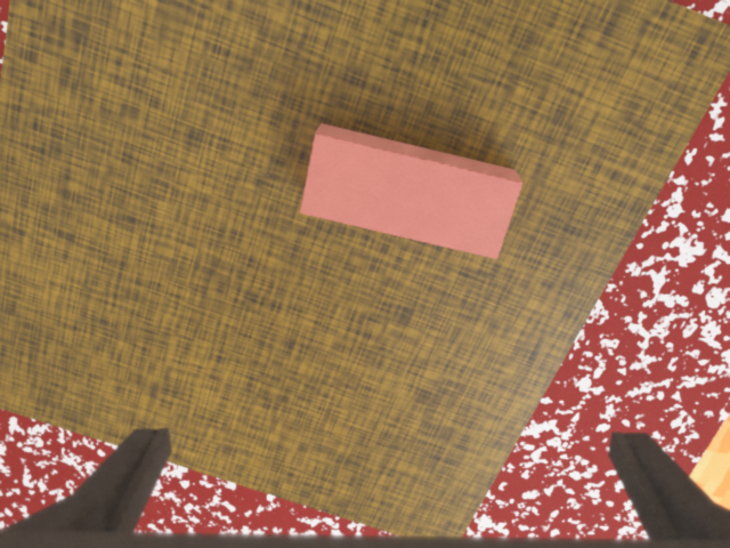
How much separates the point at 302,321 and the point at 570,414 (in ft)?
0.49

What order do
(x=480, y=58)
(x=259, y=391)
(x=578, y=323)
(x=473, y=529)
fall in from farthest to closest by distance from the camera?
1. (x=473, y=529)
2. (x=259, y=391)
3. (x=578, y=323)
4. (x=480, y=58)

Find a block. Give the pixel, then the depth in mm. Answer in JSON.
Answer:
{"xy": [410, 191], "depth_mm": 276}

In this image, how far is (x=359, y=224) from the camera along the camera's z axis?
28.4 cm

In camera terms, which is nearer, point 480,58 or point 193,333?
point 480,58

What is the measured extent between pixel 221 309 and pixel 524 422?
0.17 metres

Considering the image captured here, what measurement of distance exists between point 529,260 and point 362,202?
3.50 inches

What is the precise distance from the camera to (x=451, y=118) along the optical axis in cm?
28.5

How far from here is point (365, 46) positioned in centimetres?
27.5

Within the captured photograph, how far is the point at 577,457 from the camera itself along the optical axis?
354mm

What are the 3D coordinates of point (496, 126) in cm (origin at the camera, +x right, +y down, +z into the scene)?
(5.8, -6.5, 28.5)

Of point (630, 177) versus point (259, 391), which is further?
point (259, 391)

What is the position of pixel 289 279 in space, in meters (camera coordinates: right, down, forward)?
(-0.038, 0.003, 0.321)

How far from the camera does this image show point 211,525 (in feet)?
1.28

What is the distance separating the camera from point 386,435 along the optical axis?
1.165 ft

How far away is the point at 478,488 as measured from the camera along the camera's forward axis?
0.37 m

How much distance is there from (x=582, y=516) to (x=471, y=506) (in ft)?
0.21

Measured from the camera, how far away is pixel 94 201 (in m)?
0.31
